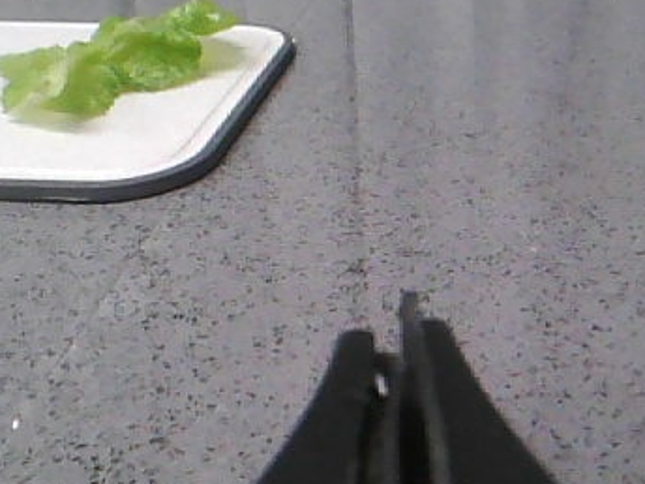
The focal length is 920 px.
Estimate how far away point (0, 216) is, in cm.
37.9
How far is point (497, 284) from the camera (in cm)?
32.3
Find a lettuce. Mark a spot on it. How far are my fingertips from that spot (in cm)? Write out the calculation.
Where the fingertips would meet: at (402, 398), depth ≈ 11.7 cm
Lettuce: at (77, 81), depth ≈ 46.5 cm
Ahead = object depth − fingertip depth = 46.5 − 11.7 = 34.8 cm
Right of the fingertips ≈ -15.4 cm
Down from the fingertips ≈ -6.4 cm
Distance = √(ahead² + right² + down²) = √(34.8² + (-15.4)² + (-6.4)²) = 38.6 cm
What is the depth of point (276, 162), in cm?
42.2
